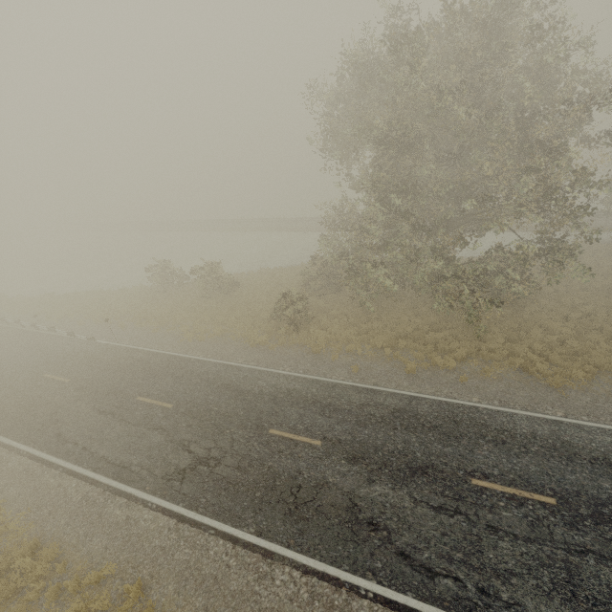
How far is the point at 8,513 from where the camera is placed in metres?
11.0

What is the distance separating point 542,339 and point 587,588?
11.6 metres

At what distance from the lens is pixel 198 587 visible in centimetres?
850

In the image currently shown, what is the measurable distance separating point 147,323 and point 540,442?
2363cm

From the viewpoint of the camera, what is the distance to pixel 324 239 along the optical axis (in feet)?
75.1

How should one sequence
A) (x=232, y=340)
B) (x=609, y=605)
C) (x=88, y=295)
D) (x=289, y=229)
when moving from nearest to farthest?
(x=609, y=605)
(x=232, y=340)
(x=88, y=295)
(x=289, y=229)

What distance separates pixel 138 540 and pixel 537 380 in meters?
16.8

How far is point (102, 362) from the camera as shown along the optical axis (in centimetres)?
1834

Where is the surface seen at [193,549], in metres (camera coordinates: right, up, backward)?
(-3.43, -7.43, -9.34)

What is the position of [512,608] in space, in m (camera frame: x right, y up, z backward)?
(4.93, -7.24, -7.32)

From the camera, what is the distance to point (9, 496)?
11.6 m

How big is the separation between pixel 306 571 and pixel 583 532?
7.72 m

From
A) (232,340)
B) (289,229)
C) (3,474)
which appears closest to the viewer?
(3,474)

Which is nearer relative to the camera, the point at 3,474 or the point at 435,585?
the point at 435,585

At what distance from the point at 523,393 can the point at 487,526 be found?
661 centimetres

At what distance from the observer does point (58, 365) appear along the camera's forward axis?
18547 millimetres

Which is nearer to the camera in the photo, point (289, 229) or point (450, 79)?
point (450, 79)

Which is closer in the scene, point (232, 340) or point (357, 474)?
point (357, 474)

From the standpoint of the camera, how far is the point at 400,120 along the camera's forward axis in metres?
13.4

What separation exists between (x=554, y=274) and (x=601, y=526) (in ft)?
35.9

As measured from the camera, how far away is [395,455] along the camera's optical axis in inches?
433

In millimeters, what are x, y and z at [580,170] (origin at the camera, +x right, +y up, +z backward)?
(10058, 4950, -11195)
